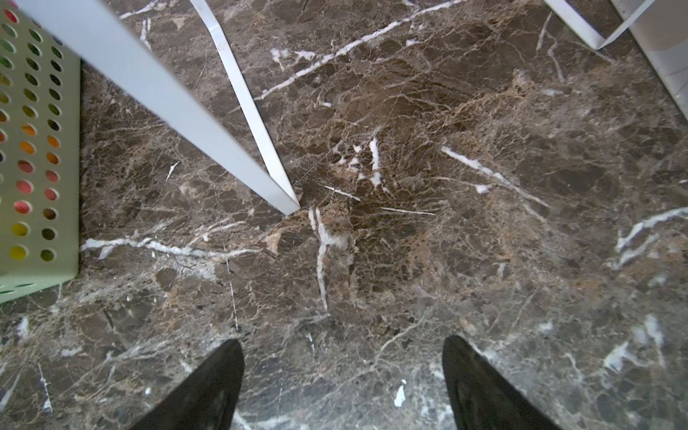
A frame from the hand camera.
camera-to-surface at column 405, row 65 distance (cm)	21
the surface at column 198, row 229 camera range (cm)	19
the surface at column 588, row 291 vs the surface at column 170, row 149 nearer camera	surface at column 588, row 291
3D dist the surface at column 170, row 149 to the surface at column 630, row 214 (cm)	36
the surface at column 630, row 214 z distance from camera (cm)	17
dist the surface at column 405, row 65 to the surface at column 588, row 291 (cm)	21
